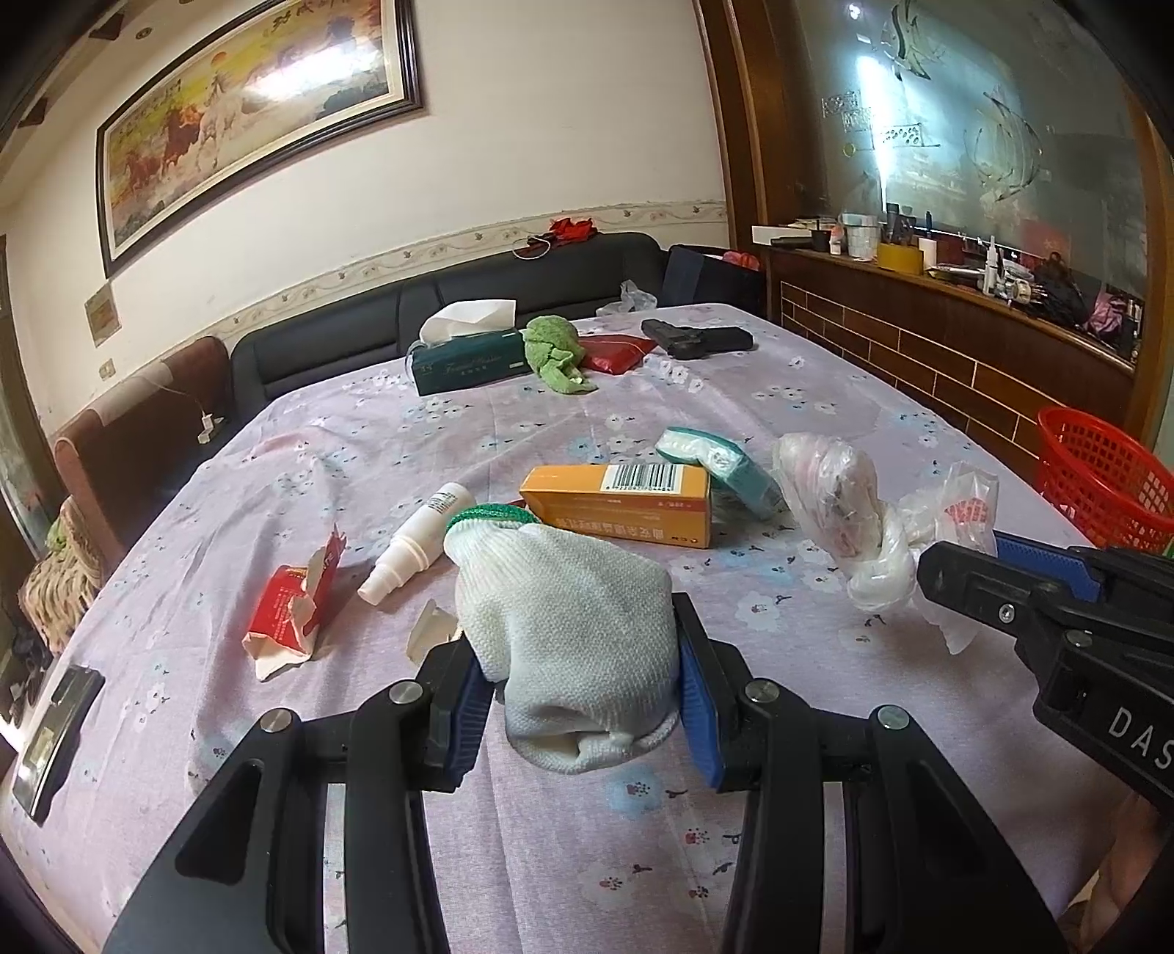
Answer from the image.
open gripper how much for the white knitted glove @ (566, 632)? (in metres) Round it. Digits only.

0.04

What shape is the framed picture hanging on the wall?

A long rectangle

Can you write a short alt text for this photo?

A black gripper holds a white knitted item above a table with a flowered cloth and scattered household items.

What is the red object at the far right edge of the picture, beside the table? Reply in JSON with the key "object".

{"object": "plastic basket"}

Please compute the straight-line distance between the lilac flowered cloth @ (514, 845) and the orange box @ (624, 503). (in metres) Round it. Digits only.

0.17

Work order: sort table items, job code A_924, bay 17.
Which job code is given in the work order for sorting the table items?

The job code is A_924.

